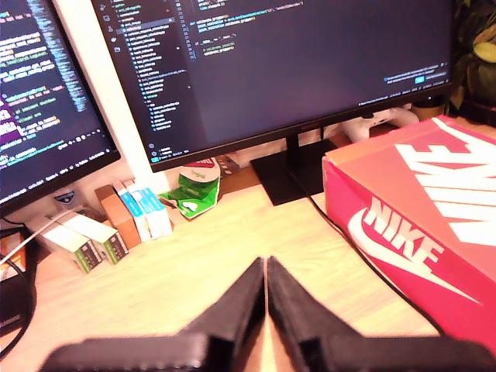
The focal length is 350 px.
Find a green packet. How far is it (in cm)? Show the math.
Position in the image: (195, 195)
Endpoints: (179, 208), (217, 163)
Size in the image = √((217 - 179)² + (208 - 163)²) = 59 px
Real size ≈ 11.1 cm
Distance = focal length × real size / size in the image = 350 × 11.1 / 59 = 65.8 cm
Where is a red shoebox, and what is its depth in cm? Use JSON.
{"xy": [411, 191], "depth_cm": 41.6}
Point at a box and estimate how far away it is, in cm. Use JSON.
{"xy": [118, 213], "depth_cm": 58.9}
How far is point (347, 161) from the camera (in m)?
0.494
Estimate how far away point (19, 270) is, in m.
0.547
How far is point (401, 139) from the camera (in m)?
0.522
